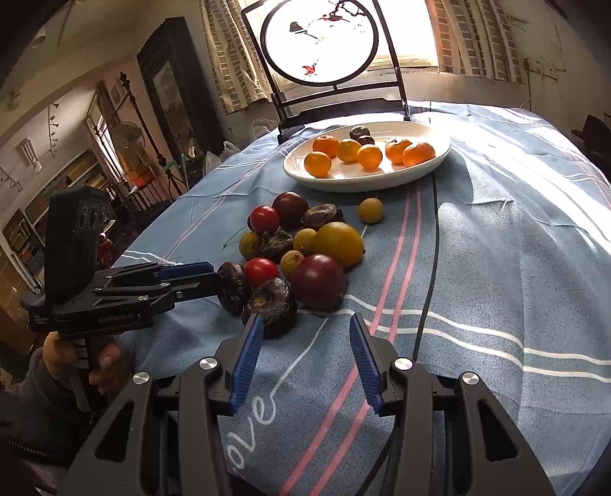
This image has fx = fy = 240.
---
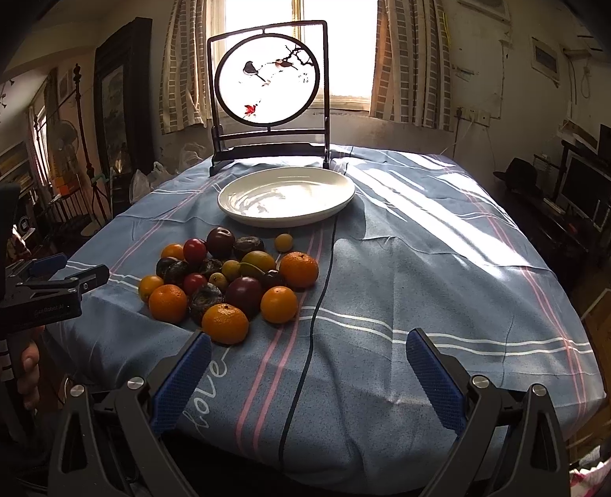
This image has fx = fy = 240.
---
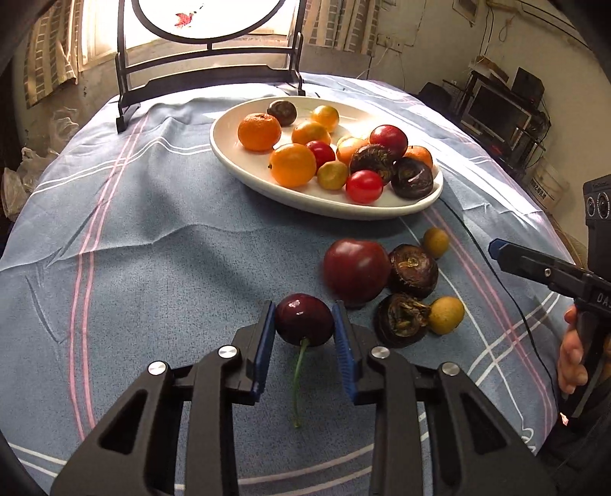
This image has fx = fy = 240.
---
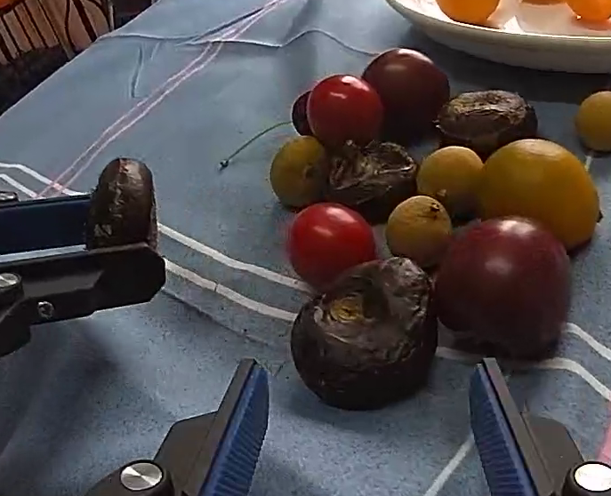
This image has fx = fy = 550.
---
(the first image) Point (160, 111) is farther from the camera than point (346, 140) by 107.4 centimetres.
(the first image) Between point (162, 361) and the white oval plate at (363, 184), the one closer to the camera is point (162, 361).
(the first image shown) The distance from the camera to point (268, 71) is 49.6 centimetres.
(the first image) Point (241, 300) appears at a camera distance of 17.5 centimetres.
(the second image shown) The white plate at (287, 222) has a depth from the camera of 35.4 centimetres.
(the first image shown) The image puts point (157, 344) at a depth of 16.9 centimetres.
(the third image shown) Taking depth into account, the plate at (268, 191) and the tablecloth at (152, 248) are 9.4 centimetres apart.
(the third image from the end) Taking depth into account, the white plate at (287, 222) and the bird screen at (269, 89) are 48.2 centimetres apart.
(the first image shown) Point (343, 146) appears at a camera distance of 31.9 centimetres.
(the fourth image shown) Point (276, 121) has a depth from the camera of 28.3 centimetres.
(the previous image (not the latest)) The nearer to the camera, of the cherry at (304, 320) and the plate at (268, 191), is the cherry.
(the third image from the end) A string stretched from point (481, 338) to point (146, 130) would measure 199.3 centimetres.
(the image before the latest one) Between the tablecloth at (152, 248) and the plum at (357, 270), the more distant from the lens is the tablecloth.
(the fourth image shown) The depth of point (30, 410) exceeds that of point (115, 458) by 2.9 centimetres.
